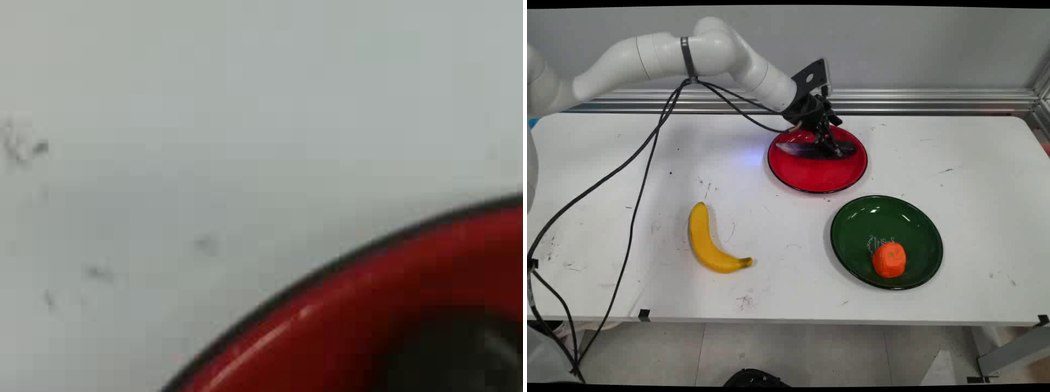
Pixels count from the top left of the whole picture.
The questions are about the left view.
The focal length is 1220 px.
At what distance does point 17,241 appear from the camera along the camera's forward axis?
0.304 m

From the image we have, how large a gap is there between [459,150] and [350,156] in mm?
26

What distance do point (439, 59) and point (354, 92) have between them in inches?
0.87

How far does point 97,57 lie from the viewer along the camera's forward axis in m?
0.326

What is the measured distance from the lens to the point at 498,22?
30.4cm

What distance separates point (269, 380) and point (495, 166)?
0.272ft

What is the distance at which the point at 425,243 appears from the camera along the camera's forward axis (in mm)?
238

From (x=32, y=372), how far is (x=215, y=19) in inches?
4.12

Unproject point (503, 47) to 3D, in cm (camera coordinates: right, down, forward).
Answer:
(5.9, -3.6, 30.0)

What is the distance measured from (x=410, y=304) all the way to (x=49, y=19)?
0.487 feet

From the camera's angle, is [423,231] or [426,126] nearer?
[423,231]

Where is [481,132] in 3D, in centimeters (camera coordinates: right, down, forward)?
(5.2, -1.5, 29.0)

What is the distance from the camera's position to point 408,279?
23.8cm

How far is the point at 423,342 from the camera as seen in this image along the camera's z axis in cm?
22.7

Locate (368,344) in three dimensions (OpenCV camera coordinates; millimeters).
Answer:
(21, 29, 240)

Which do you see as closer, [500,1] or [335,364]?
[335,364]

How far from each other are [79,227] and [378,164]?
75mm

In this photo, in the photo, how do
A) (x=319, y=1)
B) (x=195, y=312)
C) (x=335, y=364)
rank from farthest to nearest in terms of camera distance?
(x=319, y=1) → (x=195, y=312) → (x=335, y=364)

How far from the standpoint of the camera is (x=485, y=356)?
0.221m

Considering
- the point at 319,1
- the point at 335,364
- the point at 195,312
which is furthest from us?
the point at 319,1

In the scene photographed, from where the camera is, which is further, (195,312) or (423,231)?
(195,312)

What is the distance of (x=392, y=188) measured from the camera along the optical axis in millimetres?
287

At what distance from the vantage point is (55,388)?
0.925 feet
